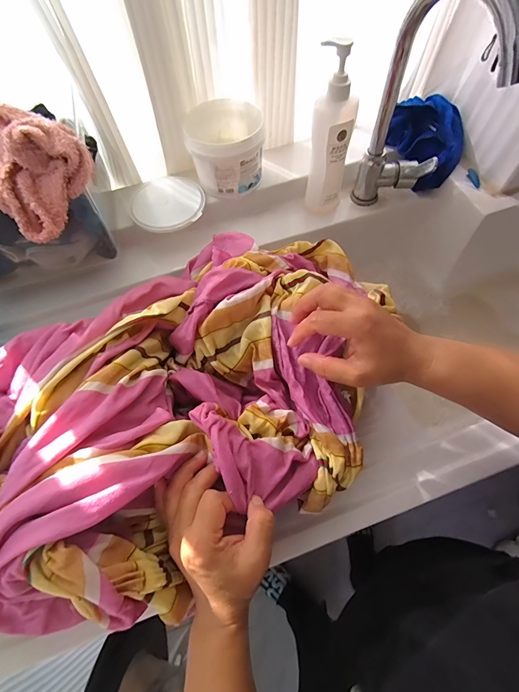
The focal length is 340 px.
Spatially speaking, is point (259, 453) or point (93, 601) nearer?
point (93, 601)

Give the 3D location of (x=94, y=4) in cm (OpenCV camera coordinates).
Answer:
(-22.2, -46.0, 45.6)

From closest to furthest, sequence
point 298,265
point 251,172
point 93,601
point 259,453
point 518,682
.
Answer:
point 518,682 < point 93,601 < point 259,453 < point 298,265 < point 251,172

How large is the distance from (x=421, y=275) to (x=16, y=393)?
0.690 m

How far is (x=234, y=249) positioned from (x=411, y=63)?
18.24 inches

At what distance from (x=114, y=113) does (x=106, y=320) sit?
0.403 m

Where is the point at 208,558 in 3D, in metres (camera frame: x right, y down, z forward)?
(-0.040, 0.166, 0.265)

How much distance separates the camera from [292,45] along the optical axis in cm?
50.4

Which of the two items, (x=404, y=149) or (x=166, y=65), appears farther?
(x=404, y=149)

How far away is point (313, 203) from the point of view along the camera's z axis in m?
0.594

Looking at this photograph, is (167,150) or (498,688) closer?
(498,688)

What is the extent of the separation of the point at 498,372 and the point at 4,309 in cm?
73.2

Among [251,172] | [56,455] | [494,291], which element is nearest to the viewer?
[56,455]

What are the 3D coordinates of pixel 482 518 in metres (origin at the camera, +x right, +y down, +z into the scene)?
(0.820, 0.636, 1.248)

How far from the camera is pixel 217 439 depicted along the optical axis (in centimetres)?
30.0

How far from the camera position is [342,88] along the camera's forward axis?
1.511ft

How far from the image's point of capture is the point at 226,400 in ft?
1.306

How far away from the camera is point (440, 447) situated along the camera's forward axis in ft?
1.381

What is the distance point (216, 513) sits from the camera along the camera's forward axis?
0.930 ft

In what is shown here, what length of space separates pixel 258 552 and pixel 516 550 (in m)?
1.259

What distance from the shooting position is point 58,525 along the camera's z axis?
0.237 metres

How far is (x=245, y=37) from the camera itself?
0.482 m

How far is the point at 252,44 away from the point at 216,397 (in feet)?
1.664
